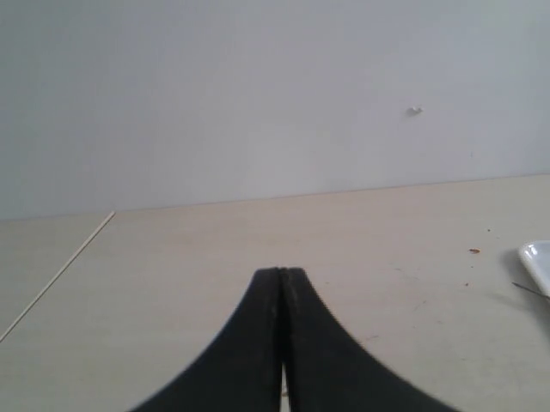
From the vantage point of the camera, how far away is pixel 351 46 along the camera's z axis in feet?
1.953

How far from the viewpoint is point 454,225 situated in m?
0.565

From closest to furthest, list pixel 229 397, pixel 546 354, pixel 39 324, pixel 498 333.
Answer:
pixel 229 397 → pixel 546 354 → pixel 498 333 → pixel 39 324

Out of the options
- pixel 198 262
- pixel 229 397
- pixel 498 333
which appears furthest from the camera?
pixel 198 262

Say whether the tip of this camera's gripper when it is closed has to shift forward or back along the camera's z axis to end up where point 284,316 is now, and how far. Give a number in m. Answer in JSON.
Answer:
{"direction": "back", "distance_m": 0.025}

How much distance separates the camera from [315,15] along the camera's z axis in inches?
22.67

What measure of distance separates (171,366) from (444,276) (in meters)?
0.301

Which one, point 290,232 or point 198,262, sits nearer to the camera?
point 198,262

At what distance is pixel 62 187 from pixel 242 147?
12.55 inches

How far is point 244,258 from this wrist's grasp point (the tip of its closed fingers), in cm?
43.7

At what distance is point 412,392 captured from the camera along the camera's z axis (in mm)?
61

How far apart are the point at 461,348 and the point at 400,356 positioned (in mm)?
54

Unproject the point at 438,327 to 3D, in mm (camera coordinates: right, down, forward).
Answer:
(155, 132, 401)

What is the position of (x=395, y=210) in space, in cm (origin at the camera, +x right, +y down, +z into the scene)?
(18.0, 3.5, 62.3)

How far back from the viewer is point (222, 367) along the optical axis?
71 mm

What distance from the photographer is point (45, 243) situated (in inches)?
26.23

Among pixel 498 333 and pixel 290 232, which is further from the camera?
pixel 290 232

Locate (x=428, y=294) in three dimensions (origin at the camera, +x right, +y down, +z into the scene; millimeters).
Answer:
(162, 113, 444)

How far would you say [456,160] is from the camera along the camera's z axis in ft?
2.205

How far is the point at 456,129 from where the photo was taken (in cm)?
64.8

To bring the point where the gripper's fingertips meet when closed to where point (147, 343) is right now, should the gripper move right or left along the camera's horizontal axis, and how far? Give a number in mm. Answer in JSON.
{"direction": "left", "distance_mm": 128}

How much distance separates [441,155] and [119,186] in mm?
528

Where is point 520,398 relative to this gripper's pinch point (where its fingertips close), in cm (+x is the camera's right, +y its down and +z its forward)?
(18.6, 12.9, 20.4)

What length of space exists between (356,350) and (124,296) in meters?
0.483

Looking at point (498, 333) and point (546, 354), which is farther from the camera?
point (498, 333)

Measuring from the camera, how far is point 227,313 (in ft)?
1.489
